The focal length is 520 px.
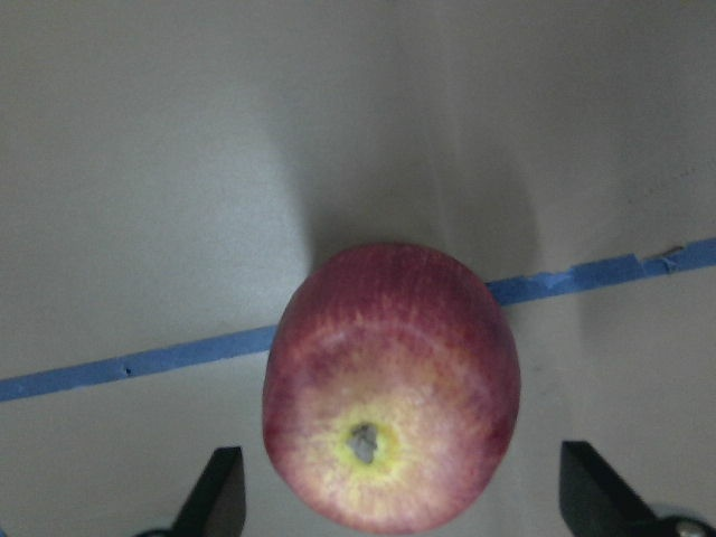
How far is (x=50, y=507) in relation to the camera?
23.5 cm

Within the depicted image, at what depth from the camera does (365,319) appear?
12.7 centimetres

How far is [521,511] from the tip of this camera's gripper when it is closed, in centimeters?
8.8

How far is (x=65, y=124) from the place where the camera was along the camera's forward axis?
16.7 cm

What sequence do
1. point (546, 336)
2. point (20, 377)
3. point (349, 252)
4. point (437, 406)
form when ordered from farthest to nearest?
point (20, 377) → point (546, 336) → point (349, 252) → point (437, 406)

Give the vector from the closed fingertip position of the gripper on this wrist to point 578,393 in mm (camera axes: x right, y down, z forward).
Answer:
(68, -12, 30)

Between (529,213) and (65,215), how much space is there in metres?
0.157

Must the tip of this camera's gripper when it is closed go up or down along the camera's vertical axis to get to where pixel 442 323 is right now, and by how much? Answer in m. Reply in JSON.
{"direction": "up", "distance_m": 0.045}

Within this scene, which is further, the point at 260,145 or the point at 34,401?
the point at 34,401

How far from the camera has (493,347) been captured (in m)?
0.132

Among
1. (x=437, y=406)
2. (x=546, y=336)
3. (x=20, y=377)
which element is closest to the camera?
(x=437, y=406)

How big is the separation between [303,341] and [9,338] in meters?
0.141

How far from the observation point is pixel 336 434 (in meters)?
0.128

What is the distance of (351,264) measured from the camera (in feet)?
0.474

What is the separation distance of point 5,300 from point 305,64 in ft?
0.470

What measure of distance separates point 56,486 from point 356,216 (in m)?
0.185

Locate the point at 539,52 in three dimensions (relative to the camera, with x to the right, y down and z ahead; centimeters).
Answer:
(5.2, -6.3, 14.9)

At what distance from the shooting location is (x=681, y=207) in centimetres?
16.3

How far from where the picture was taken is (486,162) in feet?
0.530

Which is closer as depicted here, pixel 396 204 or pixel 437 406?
pixel 437 406

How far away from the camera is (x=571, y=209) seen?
6.51 inches

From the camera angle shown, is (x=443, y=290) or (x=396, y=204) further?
(x=396, y=204)

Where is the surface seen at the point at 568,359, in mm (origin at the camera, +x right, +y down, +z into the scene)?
(75, 32, 186)

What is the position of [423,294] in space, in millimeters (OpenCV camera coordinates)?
(16, 6, 131)

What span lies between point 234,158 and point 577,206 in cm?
11.1

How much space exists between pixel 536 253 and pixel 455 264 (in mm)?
33

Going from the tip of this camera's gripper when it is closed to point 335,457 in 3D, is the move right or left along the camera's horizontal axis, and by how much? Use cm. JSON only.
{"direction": "left", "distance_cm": 1.8}
